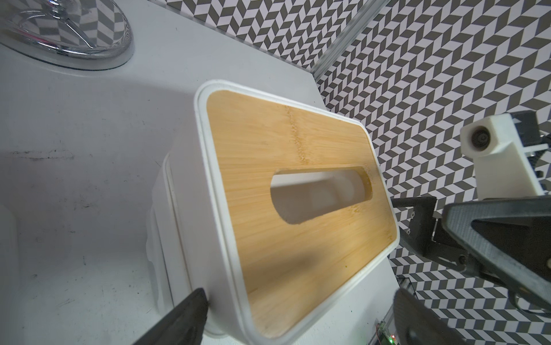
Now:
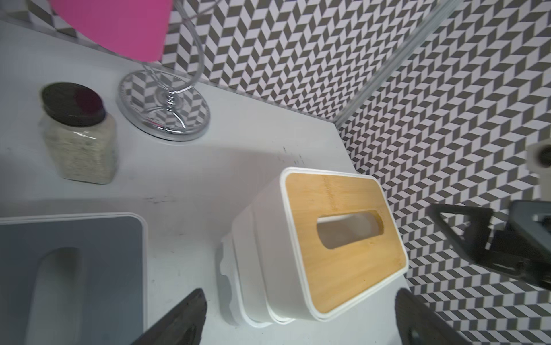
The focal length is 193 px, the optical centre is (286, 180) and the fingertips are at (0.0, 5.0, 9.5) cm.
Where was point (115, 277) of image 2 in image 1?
out of view
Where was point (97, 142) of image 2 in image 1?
out of view
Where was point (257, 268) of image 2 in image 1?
[182, 257]
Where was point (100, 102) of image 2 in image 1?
out of view
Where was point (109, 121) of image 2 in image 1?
out of view
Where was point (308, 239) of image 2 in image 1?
[255, 210]
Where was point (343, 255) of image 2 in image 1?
[315, 232]
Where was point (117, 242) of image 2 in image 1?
out of view
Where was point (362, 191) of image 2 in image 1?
[345, 140]
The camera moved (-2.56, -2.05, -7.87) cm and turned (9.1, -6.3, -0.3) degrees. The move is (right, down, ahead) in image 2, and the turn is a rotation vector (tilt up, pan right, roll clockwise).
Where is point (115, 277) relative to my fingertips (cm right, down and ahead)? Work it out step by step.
In image 1: out of view, so can't triangulate
Depth ~ 19.5 cm
Right of the camera ~ -17.4 cm
Down from the camera ~ 9.2 cm
From the fingertips = (right, down, depth) - fingertips = (-17.4, 9.2, 19.5) - (0.0, 5.0, 9.5) = (-17.4, 4.2, 10.0) cm
If I closed now, would that point be between the fingertips? no
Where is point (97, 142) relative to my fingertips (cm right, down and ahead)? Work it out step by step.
In image 1: out of view, so can't triangulate
Depth ~ 21.6 cm
Right of the camera ~ -21.2 cm
Down from the camera ~ -4.1 cm
From the fingertips = (right, down, depth) - fingertips = (-21.2, -4.1, 21.6) - (0.0, 5.0, 9.5) = (-21.2, -9.1, 12.1) cm
If I closed now, would that point be between the fingertips? no
